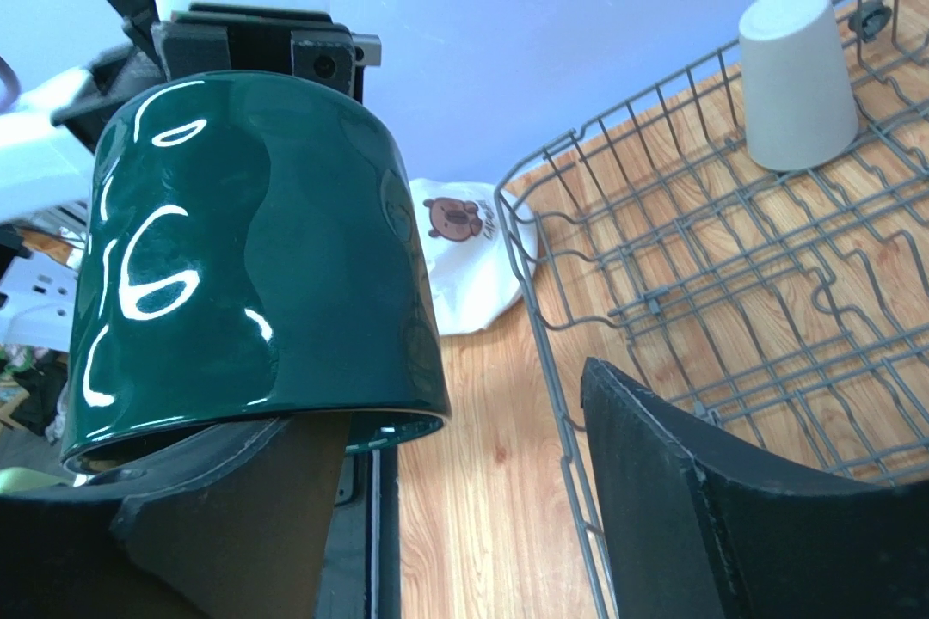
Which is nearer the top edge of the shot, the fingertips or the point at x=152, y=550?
the fingertips

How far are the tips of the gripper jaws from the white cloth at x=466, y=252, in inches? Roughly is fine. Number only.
17

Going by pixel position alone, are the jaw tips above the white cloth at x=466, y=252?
no

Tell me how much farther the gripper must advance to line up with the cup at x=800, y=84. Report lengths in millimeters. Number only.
322

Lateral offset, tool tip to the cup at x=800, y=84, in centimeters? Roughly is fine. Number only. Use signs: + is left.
-26

